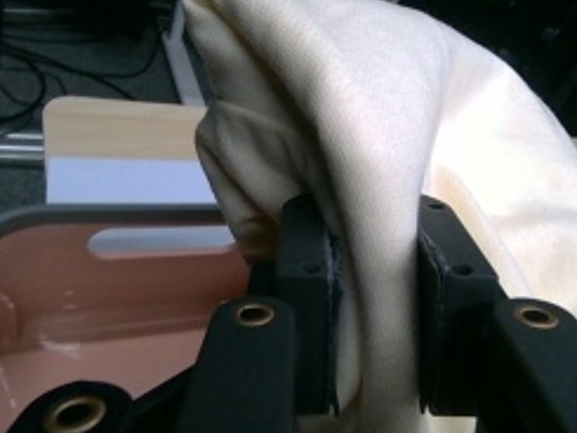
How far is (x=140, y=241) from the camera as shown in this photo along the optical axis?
29.6 centimetres

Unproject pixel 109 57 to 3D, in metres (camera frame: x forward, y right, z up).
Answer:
(1.584, -0.546, 0.488)

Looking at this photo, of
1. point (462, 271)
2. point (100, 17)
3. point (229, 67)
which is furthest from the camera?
point (100, 17)

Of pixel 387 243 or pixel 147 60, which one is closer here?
pixel 387 243

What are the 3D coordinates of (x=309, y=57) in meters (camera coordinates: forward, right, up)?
(0.092, 0.004, 0.029)

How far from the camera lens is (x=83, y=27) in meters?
1.635

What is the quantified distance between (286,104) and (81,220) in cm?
18.3

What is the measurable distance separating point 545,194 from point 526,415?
0.421 feet

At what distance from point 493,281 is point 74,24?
1.813 meters

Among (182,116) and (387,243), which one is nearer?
(387,243)

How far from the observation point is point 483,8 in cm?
235.9

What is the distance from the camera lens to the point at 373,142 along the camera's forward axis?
9.0 cm

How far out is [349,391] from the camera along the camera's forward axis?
0.092 meters

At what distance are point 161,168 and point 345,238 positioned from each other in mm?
345

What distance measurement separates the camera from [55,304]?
0.289m

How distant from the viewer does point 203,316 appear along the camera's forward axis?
1.099ft

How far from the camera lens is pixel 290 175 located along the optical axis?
113 mm
